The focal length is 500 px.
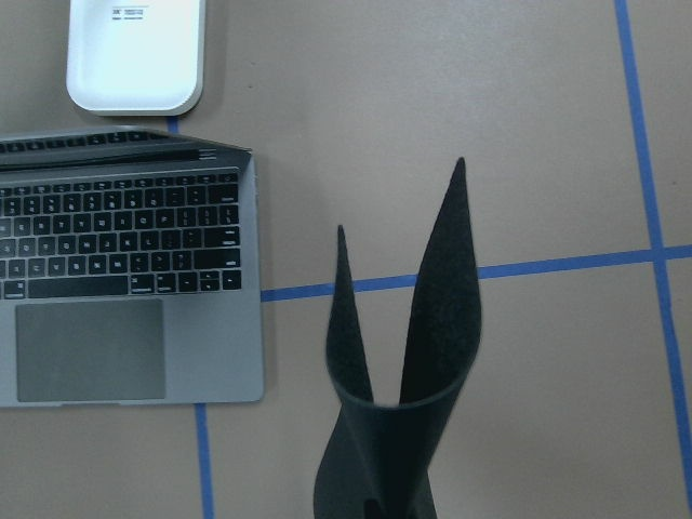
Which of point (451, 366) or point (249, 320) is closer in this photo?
point (451, 366)

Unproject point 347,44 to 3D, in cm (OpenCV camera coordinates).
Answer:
(0.1, -18.7, 43.8)

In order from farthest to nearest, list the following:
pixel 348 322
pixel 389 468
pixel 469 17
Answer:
pixel 469 17
pixel 348 322
pixel 389 468

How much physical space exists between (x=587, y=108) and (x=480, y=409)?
265 mm

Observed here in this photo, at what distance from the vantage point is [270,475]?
0.420 meters

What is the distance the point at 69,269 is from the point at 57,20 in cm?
23.6

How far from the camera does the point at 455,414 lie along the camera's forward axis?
0.409 meters

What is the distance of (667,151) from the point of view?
40.8 centimetres

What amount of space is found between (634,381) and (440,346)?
351 millimetres

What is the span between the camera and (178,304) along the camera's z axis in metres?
0.431

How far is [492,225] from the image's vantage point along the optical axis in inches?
16.41

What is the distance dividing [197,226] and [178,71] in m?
0.137

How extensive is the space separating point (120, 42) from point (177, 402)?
320mm

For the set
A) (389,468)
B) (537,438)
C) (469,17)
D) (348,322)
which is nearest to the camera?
(389,468)

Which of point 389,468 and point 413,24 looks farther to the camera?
point 413,24

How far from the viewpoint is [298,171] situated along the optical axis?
435mm

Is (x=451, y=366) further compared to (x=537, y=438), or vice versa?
(x=537, y=438)

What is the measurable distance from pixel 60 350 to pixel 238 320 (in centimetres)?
16.3

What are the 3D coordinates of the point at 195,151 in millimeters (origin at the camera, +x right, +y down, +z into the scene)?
(-123, -86, 406)

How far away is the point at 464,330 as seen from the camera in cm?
11.9

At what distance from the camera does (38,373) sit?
440 millimetres

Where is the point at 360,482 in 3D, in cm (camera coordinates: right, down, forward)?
(0.4, 6.7, 14.8)

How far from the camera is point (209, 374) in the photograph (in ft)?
1.398
